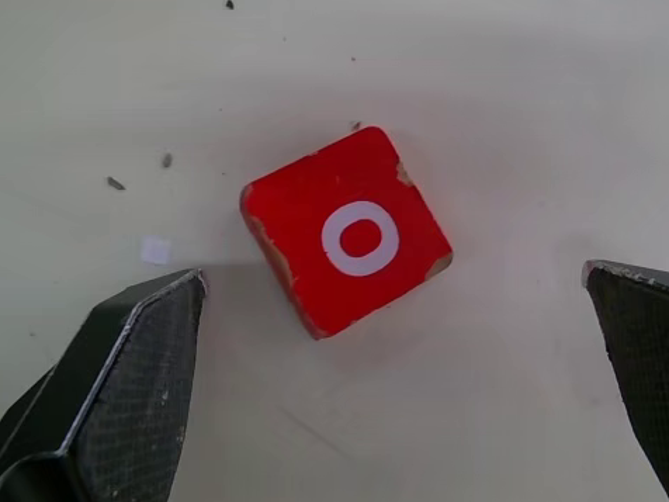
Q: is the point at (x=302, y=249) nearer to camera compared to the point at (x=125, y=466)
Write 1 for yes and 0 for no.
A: 0
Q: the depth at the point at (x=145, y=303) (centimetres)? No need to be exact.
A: 8 centimeters.
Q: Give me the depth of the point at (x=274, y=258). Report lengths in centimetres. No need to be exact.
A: 10 centimeters.
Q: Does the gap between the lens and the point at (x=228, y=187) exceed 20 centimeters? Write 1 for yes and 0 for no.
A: 0
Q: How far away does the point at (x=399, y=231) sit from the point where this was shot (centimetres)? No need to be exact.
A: 10 centimeters.
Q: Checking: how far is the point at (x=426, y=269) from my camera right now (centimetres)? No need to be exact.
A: 10 centimeters.
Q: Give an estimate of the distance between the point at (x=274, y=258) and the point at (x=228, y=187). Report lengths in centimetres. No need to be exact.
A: 2 centimeters.
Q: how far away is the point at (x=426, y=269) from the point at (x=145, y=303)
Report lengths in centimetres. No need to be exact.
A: 5 centimeters.
